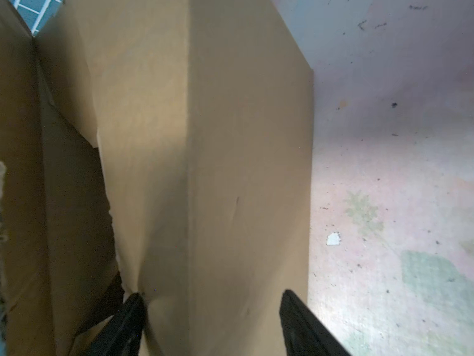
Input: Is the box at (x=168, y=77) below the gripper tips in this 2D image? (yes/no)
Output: no
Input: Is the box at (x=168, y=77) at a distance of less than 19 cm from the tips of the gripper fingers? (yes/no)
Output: yes
